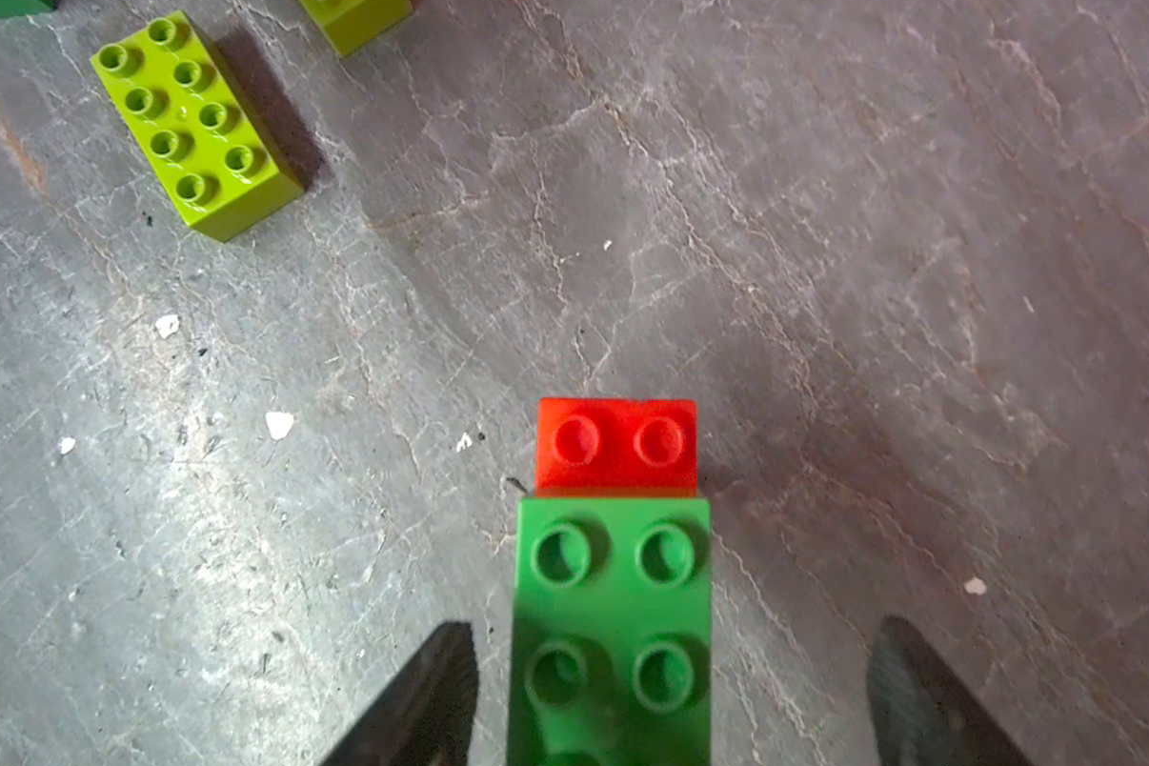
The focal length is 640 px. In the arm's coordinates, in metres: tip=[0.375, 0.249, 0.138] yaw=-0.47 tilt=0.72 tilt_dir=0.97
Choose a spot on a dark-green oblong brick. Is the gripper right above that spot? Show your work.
Dark-green oblong brick: at (612, 662)
Where the gripper would land: (666, 659)
Gap right in the image ≈ -0.008 m
Gap up in the image ≈ -0.001 m
Image right, in the arm's axes = (cos(yaw), sin(yaw)) = (cos(-0.47), sin(-0.47)) = (0.892, -0.453)
Image up, in the arm's axes = (-sin(yaw), cos(yaw)) = (0.453, 0.892)
Move = gap right · image right + gap up · image up = -0.008 · (0.892, -0.453) + (-0.001) · (0.453, 0.892) = (-0.008, 0.003) m
New position = tip + move = (0.375, 0.249) + (-0.008, 0.003) = (0.367, 0.252) m
Distance to move = √((-0.008)² + 0.003²) = 0.009 m
Lined up (within 0.02 m)? 0.009 < 0.02, so yes
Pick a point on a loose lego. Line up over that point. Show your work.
Loose lego: at (196, 124)
Where the gripper would land: (666, 659)
Gap right in the image ≈ -0.143 m
Gap up in the image ≈ 0.126 m
Image right, in the arm's axes = (cos(yaw), sin(yaw)) = (cos(-0.47), sin(-0.47)) = (0.892, -0.453)
Image up, in the arm's axes = (-sin(yaw), cos(yaw)) = (0.453, 0.892)
Move = gap right · image right + gap up · image up = -0.143 · (0.892, -0.453) + 0.126 · (0.453, 0.892) = (-0.070, 0.177) m
New position = tip + move = (0.375, 0.249) + (-0.070, 0.177) = (0.305, 0.426) m
Distance to move = √((-0.070)² + 0.177²) = 0.190 m
Lined up before moving (within 0.02 m)? 0.190 ≥ 0.02, so no
